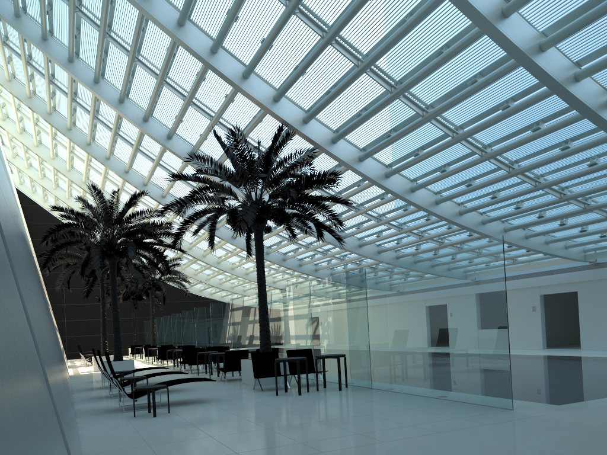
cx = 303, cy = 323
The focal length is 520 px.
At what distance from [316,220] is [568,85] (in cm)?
603

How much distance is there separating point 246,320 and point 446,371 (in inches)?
426

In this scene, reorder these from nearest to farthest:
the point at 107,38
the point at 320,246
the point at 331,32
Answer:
the point at 331,32 → the point at 107,38 → the point at 320,246

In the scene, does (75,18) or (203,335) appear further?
(203,335)

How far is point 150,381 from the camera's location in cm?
1610

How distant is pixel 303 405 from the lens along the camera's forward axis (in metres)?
9.40

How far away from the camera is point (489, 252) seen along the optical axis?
316 inches

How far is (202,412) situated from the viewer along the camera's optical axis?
9.28 m

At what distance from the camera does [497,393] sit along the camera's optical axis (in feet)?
26.4

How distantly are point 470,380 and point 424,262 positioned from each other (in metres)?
2.33

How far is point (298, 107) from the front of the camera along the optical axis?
14.1 metres

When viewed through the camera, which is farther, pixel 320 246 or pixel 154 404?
pixel 320 246

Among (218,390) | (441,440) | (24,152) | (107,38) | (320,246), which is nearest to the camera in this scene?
(441,440)

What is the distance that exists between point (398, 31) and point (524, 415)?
298 inches

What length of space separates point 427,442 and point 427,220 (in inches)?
512

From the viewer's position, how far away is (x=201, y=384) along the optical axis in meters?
14.4

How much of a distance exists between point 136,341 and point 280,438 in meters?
34.2

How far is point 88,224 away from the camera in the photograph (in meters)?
16.5

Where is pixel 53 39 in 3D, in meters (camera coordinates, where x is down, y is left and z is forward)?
(-9.37, 8.23, 17.03)

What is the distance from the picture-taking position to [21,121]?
87.7 ft

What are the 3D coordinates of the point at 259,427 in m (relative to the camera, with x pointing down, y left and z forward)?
(1.51, 0.63, 7.49)

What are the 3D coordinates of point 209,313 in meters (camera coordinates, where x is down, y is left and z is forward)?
(-0.48, 4.29, 23.59)

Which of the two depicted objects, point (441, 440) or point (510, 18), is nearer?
point (441, 440)
